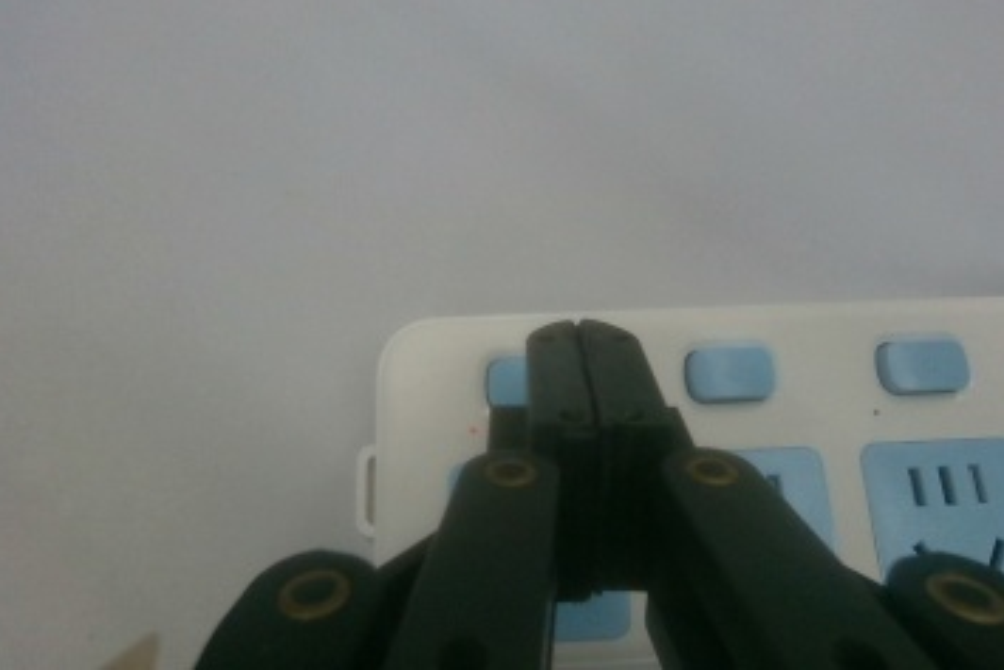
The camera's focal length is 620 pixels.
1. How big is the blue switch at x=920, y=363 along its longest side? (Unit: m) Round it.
about 0.02 meters
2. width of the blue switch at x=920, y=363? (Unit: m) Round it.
about 0.01 meters
